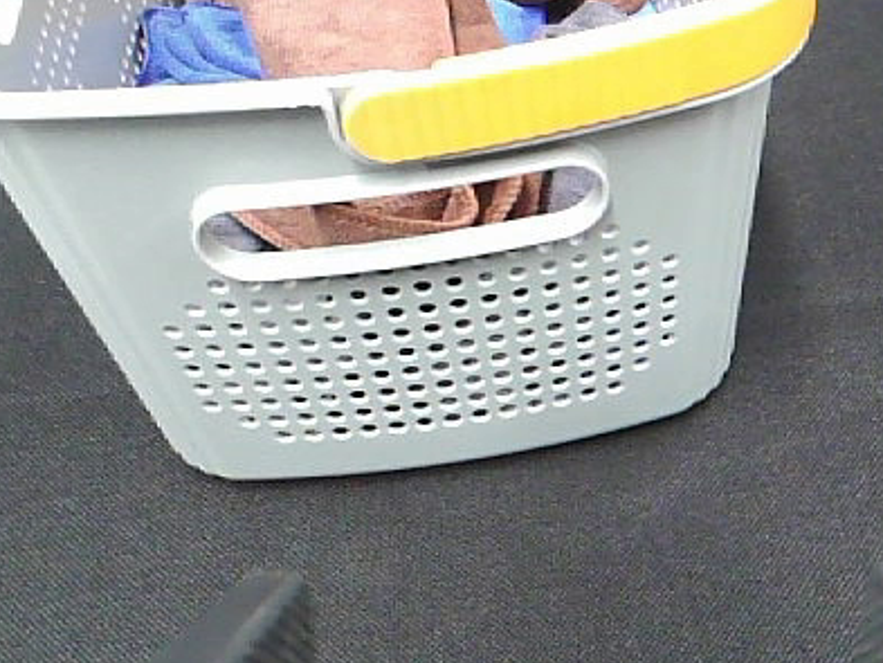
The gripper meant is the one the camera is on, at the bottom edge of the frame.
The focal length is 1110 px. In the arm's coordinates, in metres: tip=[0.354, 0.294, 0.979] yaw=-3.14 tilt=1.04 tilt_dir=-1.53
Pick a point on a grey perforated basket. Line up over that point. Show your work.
Grey perforated basket: pixel (430, 349)
Where the gripper would land: below the image
Gap right in the image: about -0.057 m
Gap up in the image: about 0.184 m
Image right, in the arm's axes = (cos(yaw), sin(yaw)) = (cos(-3.14), sin(-3.14)) = (-1.000, -0.002)
Image up, in the arm's axes = (-sin(yaw), cos(yaw)) = (0.002, -1.000)
Move = gap right * image right + gap up * image up = -0.057 * (-1.000, -0.002) + 0.184 * (0.002, -1.000) = (0.057, -0.184) m
New position = tip + move = (0.354, 0.294) + (0.057, -0.184) = (0.411, 0.110) m
Distance to move = sqrt(0.057^2 + (-0.184)^2) = 0.193 m
Lined up already (within 0.02 m)? 0.193 >= 0.02, so no
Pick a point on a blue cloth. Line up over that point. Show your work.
Blue cloth: pixel (192, 46)
Where the gripper would land: below the image
Gap right in the image: about -0.176 m
Gap up in the image: about 0.362 m
Image right, in the arm's axes = (cos(yaw), sin(yaw)) = (cos(-3.14), sin(-3.14)) = (-1.000, -0.002)
Image up, in the arm's axes = (-sin(yaw), cos(yaw)) = (0.002, -1.000)
Move = gap right * image right + gap up * image up = -0.176 * (-1.000, -0.002) + 0.362 * (0.002, -1.000) = (0.177, -0.362) m
New position = tip + move = (0.354, 0.294) + (0.177, -0.362) = (0.531, -0.068) m
Distance to move = sqrt(0.177^2 + (-0.362)^2) = 0.403 m
Lined up already (within 0.02 m)? 0.403 >= 0.02, so no
